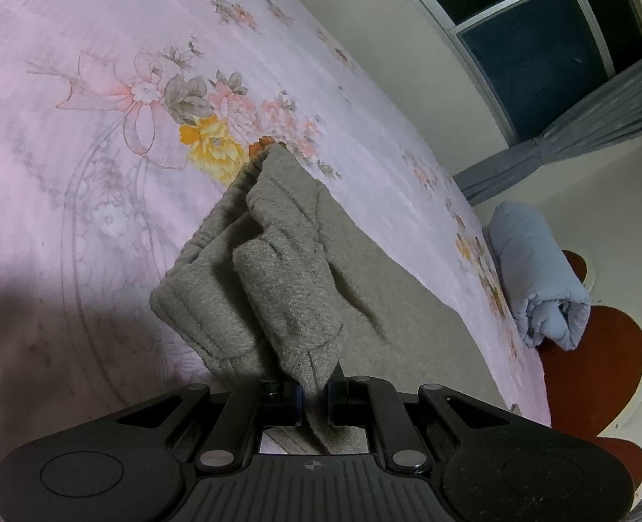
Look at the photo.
Question: Need depth of the spot at pixel (565, 152) from the camera.
A: 2894 mm
B: 347 mm
C: 704 mm
D: 1427 mm
Answer: D: 1427 mm

Question: Estimate how far from the lens the spot at pixel (420, 301) is.
A: 302 mm
B: 95 mm
C: 170 mm
D: 53 mm
Answer: A: 302 mm

Question: I need the actual distance from the spot at pixel (519, 317) to the spot at pixel (565, 152), not the on-screen one.
A: 3447 mm
B: 1143 mm
C: 1985 mm
D: 658 mm
Answer: B: 1143 mm

Question: So how far away from us is the spot at pixel (118, 394) in this picture?
A: 207 mm
B: 94 mm
C: 455 mm
Answer: B: 94 mm

Question: Need to know if the spot at pixel (519, 317) is further from the camera than the spot at pixel (156, 312).
A: No
B: Yes
Answer: B: Yes

Question: camera to the spot at pixel (365, 7) distance pls
A: 2464 mm
B: 1151 mm
C: 5275 mm
Answer: B: 1151 mm

Question: Camera-to-spot at pixel (487, 184) range?
A: 15493 mm
B: 1656 mm
C: 7352 mm
D: 3489 mm
Answer: B: 1656 mm

